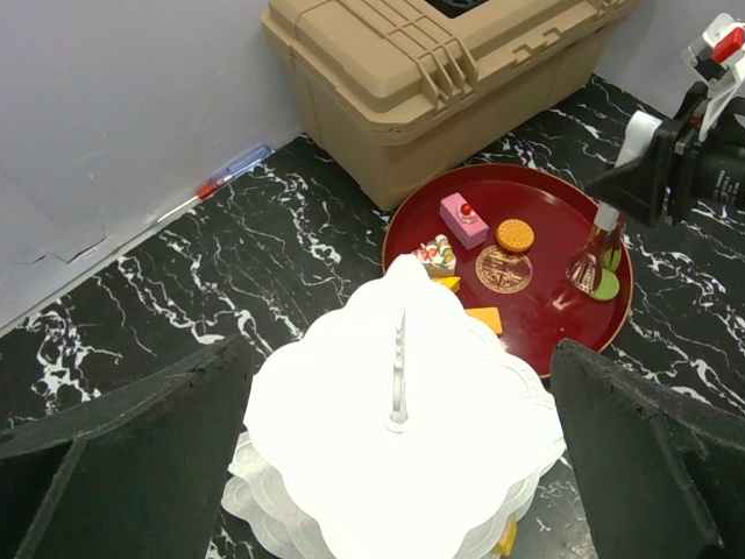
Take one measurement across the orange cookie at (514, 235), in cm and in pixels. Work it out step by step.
Actual size ≈ 4.7 cm
Endpoints: (496, 235), (533, 235)
Size in the image = 533 - 496 = 37 px
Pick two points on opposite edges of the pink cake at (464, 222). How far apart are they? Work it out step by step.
Actual size ≈ 7.4 cm
Endpoints: (444, 198), (481, 243)
Size in the image = √((481 - 444)² + (243 - 198)²) = 58 px
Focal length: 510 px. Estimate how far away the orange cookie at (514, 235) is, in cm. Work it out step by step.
Depth = focal length · actual size / size in the image = 510 · 4.7 / 37 = 64.8 cm
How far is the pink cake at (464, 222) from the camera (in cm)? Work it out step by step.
Depth = focal length · actual size / size in the image = 510 · 7.4 / 58 = 65.1 cm
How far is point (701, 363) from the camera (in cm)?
57.9
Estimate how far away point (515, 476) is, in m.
0.27
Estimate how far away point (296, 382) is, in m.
0.29
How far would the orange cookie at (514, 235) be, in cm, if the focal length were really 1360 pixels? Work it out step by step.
Depth = focal length · actual size / size in the image = 1360 · 4.7 / 37 = 172.8 cm
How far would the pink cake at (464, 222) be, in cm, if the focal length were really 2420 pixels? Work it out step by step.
Depth = focal length · actual size / size in the image = 2420 · 7.4 / 58 = 308.8 cm
